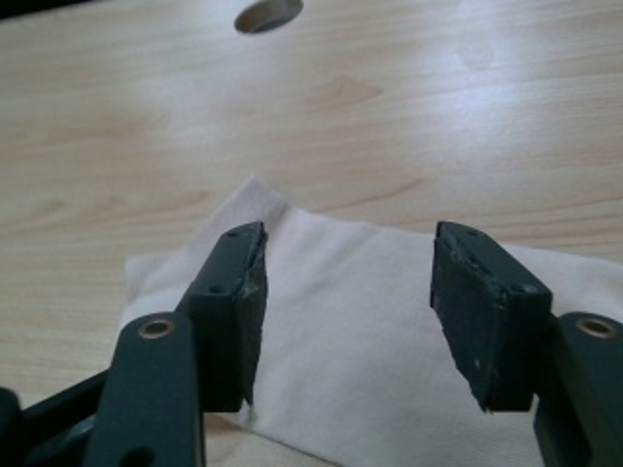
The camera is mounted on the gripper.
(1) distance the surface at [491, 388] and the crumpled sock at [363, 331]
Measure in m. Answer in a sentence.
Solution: The distance of the surface at [491, 388] from the crumpled sock at [363, 331] is about 0.068 m.
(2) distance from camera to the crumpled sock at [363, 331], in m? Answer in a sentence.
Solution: Measured from the camera, the crumpled sock at [363, 331] is 0.140 m away.
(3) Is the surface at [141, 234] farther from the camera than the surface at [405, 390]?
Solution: Yes
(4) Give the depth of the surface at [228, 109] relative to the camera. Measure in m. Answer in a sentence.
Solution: The depth at the surface at [228, 109] is 0.235 m.
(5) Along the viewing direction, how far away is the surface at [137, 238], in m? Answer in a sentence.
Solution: In this image, the depth of the surface at [137, 238] is roughly 0.193 m.
